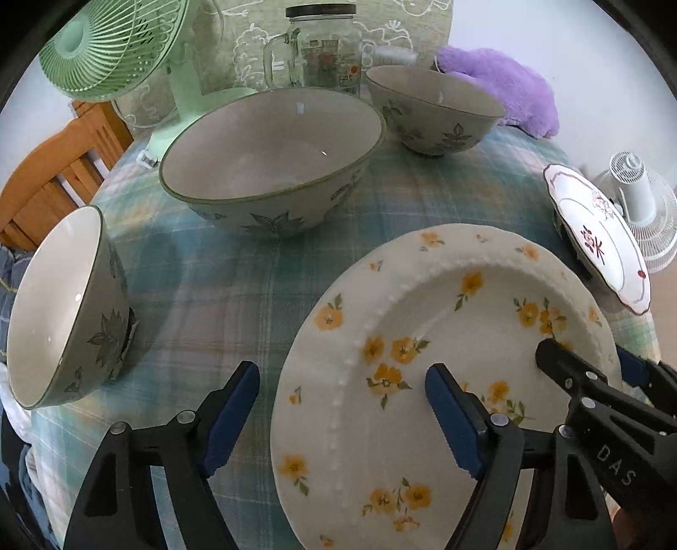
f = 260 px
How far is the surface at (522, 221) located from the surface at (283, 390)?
21.8 cm

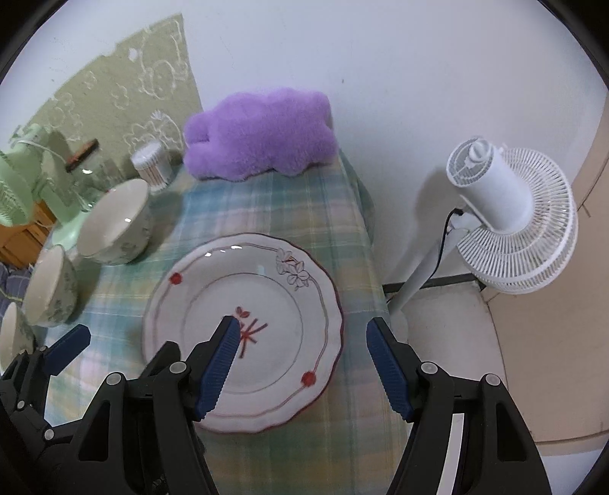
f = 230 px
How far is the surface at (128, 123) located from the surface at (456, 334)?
128.7 cm

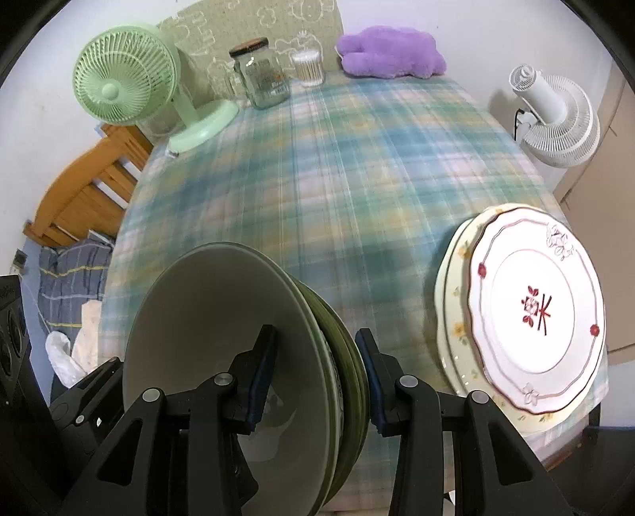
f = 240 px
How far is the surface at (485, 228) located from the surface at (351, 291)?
13.1 cm

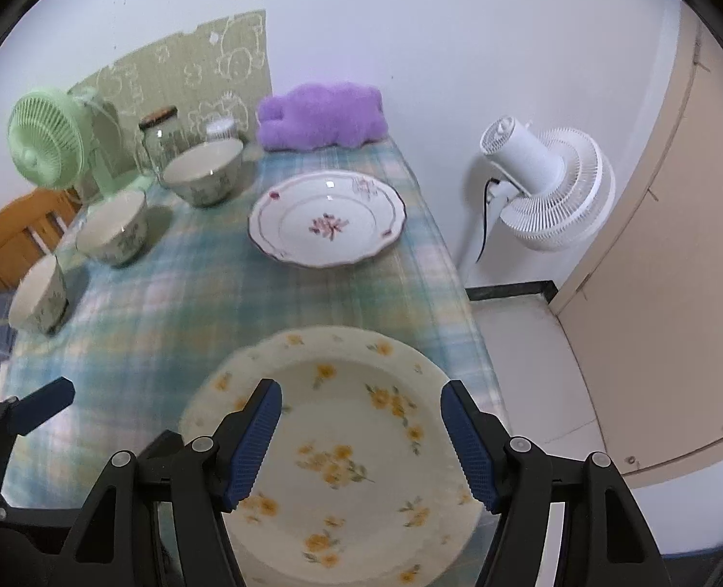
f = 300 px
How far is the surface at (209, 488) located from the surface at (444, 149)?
70.3 cm

